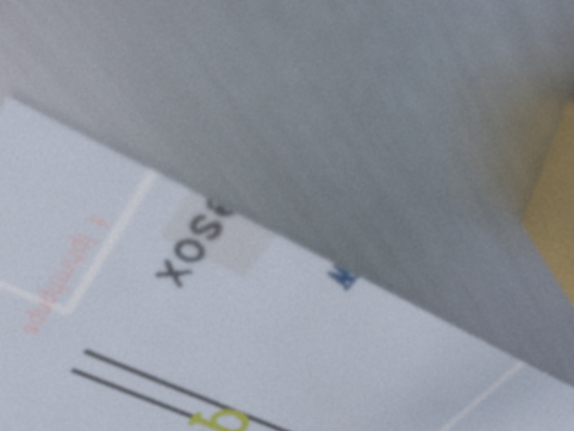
**The spot at (355, 373) is how far from the spot at (293, 100) in centimeters?**
4.9

**What distance is the spot at (400, 399) from the camera at in centimeters?**
10.2

**Can you tell how far the spot at (516, 400) is from the camera in centimeters?**
10.3

**what is distance of the spot at (243, 407) to the camera
Answer in centimeters.**
10.3

**whether the spot at (355, 373) is farther from the viewer than the spot at (500, 26)
Reply YES or NO.**
YES

